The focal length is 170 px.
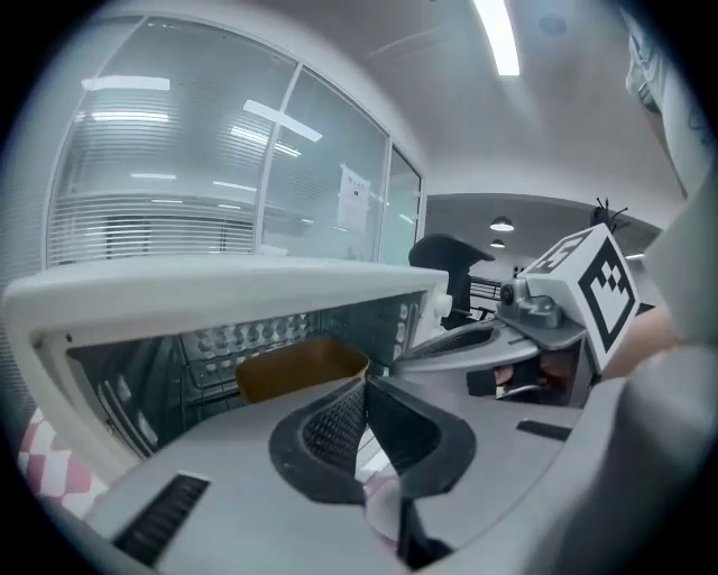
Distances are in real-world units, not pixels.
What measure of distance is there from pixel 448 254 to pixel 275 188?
2.955 ft

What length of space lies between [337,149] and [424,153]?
1681 mm

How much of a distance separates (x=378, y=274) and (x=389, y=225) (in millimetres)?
1709

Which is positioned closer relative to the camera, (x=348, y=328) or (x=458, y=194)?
(x=348, y=328)

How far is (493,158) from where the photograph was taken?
4.973 ft

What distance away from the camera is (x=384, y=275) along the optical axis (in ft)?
0.42

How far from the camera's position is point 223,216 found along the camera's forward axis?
630 mm

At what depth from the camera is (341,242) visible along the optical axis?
122.1cm

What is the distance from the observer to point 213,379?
23.2 cm

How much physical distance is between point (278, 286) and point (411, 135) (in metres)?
2.53

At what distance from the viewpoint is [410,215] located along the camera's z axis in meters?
1.99

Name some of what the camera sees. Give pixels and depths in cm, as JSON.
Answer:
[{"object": "tan food container", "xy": [304, 368], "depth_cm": 26.2}]

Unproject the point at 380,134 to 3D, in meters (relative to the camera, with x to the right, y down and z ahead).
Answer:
(0.195, -1.478, 1.283)

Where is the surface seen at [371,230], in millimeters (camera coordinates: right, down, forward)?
(102, -514, 1459)

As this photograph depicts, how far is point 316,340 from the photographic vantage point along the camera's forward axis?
27.9 centimetres

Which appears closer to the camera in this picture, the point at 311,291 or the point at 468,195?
the point at 311,291

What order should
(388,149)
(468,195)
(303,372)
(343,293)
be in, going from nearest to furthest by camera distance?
(343,293), (303,372), (388,149), (468,195)

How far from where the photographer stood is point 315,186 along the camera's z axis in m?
0.96
